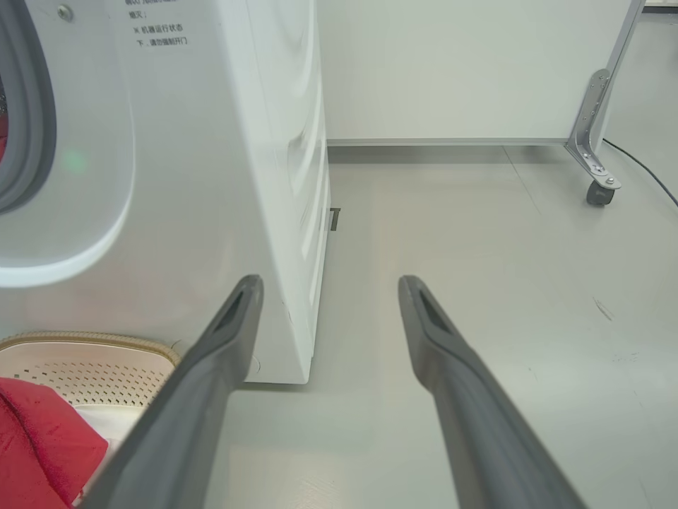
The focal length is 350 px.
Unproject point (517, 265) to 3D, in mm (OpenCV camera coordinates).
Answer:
(303, 19, 612)

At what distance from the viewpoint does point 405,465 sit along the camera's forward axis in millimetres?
385

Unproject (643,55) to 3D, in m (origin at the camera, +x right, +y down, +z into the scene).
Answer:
(1.275, -0.834, 1.465)

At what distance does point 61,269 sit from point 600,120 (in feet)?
3.287

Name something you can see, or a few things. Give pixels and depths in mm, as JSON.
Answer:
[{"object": "grey seal", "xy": [31, 141], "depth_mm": 224}, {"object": "washing machine", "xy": [205, 141], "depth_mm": 208}]

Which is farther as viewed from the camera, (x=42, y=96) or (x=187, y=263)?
(x=187, y=263)

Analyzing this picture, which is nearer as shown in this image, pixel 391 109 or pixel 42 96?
pixel 42 96

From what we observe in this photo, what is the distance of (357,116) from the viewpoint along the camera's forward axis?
788 mm

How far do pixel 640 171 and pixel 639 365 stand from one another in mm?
567

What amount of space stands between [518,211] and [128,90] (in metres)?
0.715

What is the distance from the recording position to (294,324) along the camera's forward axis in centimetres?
34.7

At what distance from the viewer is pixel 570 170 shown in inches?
32.60

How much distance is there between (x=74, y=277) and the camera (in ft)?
0.981

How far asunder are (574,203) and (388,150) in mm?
434

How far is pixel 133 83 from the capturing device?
0.607 feet

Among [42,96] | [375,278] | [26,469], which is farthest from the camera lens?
[375,278]

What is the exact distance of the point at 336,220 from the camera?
2.350 ft

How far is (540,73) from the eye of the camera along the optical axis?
70.6 cm
